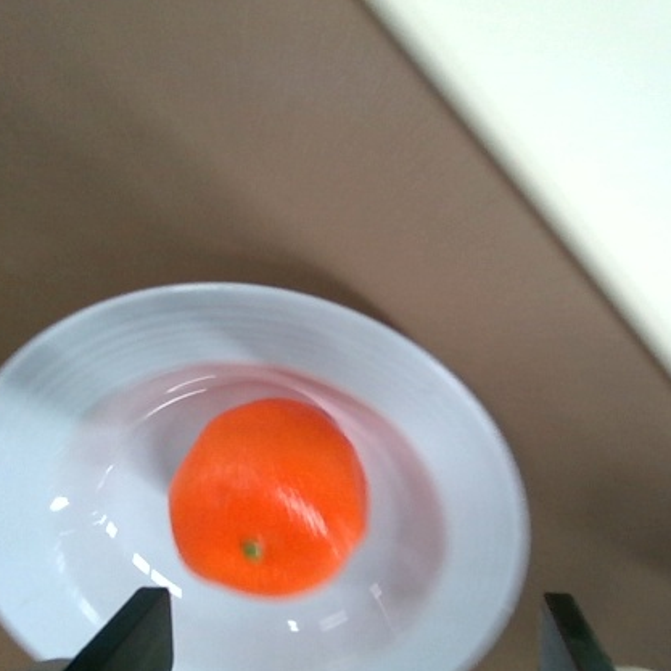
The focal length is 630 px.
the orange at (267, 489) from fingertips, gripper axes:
3.3 cm left, 2.4 cm up and 5.0 cm forward.
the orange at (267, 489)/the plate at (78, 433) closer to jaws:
The orange.
